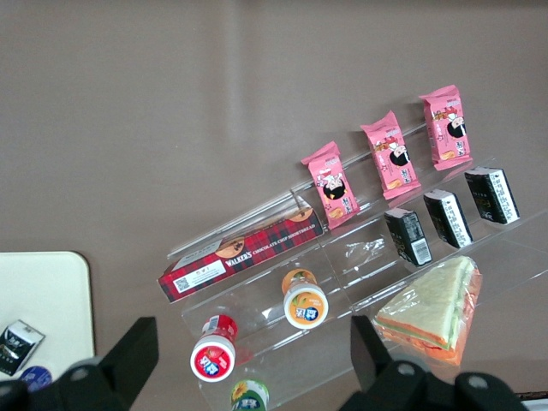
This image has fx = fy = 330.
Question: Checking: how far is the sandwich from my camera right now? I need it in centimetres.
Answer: about 35.8 cm

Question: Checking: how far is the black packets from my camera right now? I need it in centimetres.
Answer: about 43.3 cm

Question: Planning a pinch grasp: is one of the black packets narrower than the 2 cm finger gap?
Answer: no

